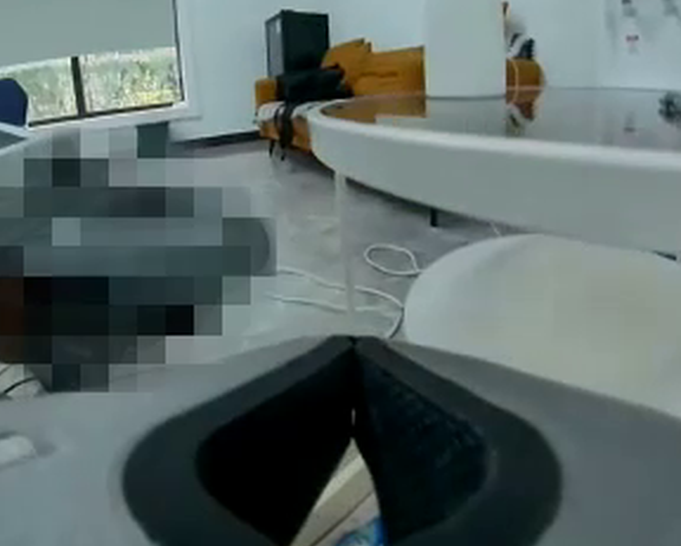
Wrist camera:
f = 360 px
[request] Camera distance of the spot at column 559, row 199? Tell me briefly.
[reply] The estimated depth of the spot at column 559, row 199 from the camera is 0.09m.
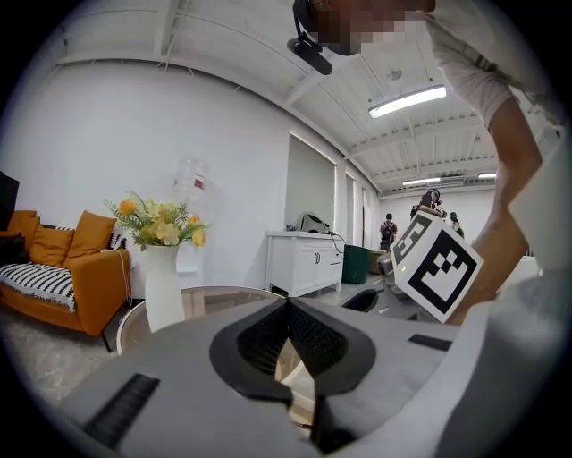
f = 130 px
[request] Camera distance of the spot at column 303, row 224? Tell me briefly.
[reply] The estimated depth of the spot at column 303, row 224 from the camera is 1.69m.
